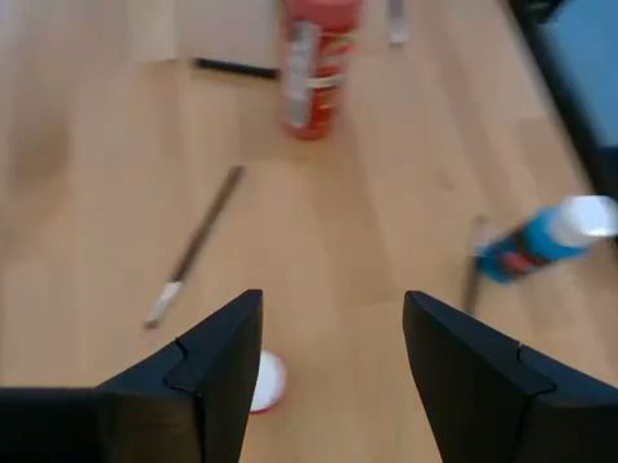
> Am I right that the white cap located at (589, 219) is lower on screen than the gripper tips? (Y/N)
N.
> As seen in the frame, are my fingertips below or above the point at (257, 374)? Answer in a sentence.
The fingertips appear above the point at (257, 374) in the frame.
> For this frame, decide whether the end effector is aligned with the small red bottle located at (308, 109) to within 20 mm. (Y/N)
N
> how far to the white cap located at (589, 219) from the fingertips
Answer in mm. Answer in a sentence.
The white cap located at (589, 219) sits 197 mm from the gripper's fingertips.
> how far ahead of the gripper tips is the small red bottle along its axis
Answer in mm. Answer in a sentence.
The approach-axis offset between the TCP and the small red bottle is 228 mm.
